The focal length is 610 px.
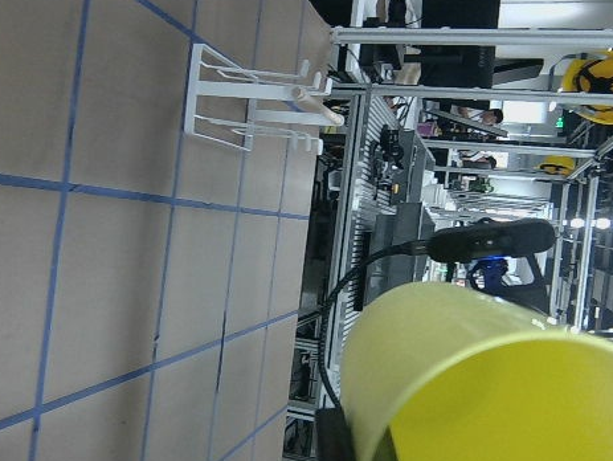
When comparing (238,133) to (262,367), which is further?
(262,367)

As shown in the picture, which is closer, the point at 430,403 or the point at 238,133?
the point at 430,403

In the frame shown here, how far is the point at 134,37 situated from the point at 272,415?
0.980 meters

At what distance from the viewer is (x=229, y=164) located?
105.5 centimetres

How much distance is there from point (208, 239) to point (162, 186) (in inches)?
7.34

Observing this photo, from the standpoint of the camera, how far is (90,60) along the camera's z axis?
67.4cm

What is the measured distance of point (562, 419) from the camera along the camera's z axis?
0.171 meters

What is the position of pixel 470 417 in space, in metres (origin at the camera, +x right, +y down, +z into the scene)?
(0.053, 0.060, 0.197)

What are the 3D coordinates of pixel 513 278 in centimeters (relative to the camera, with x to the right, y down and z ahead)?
(15.4, 3.6, 46.1)

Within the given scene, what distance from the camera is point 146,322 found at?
2.794 feet

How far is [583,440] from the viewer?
16.2cm

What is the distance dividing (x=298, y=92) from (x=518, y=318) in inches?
29.06

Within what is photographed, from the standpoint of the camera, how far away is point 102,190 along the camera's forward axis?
28.34 inches

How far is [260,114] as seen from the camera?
1.095 m

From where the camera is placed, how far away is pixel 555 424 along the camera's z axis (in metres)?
0.173

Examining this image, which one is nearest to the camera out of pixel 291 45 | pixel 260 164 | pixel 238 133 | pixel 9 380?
pixel 9 380

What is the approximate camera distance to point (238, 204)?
3.679ft

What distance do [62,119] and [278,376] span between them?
974 mm

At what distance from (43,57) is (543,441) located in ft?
1.921

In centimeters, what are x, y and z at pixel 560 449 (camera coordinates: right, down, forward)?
(7.0, 6.0, 16.9)

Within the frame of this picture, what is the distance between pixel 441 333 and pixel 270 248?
3.855ft

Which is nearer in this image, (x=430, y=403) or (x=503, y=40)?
(x=430, y=403)

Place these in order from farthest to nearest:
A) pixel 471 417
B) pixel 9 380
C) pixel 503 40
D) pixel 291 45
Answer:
pixel 503 40 → pixel 291 45 → pixel 9 380 → pixel 471 417
